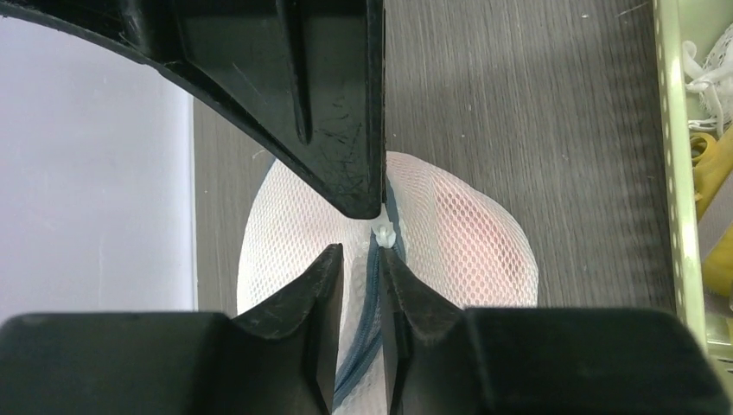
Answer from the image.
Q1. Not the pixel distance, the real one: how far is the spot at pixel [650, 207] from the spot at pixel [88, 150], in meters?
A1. My estimate is 0.485 meters.

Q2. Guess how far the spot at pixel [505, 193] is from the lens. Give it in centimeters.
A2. 26.5 centimeters from the camera.

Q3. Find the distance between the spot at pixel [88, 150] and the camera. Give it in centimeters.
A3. The spot at pixel [88, 150] sits about 37.9 centimeters away.

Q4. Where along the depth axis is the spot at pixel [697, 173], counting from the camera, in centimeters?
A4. Close to 19.2 centimeters.

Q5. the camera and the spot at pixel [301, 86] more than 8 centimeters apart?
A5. yes

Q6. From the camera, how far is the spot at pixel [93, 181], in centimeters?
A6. 37.9 centimeters.

